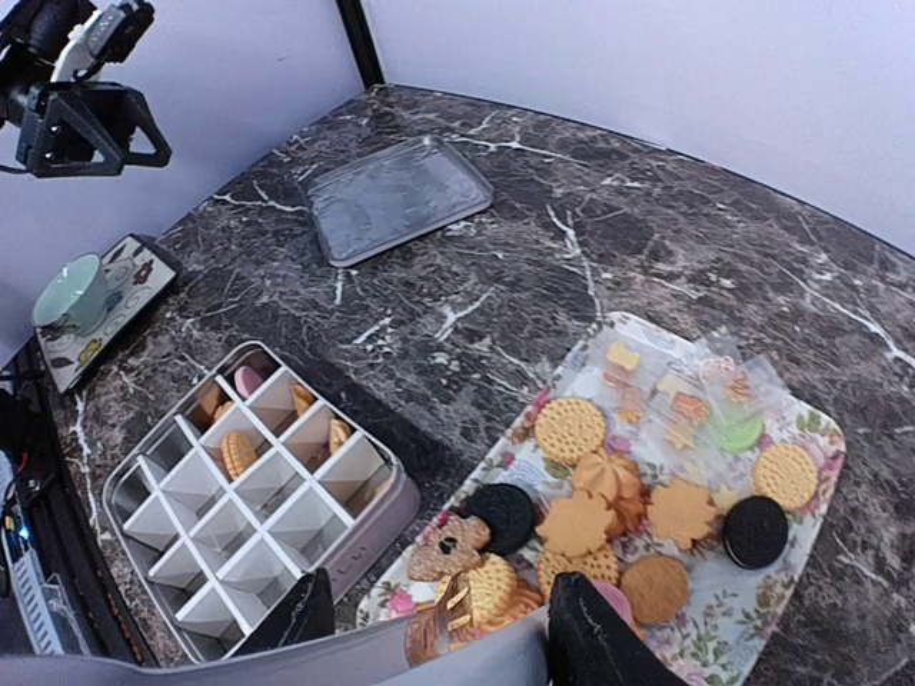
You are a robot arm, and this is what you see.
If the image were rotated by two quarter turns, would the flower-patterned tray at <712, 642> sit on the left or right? left
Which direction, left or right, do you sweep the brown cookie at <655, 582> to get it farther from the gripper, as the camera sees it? right
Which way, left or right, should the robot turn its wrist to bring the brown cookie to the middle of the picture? right
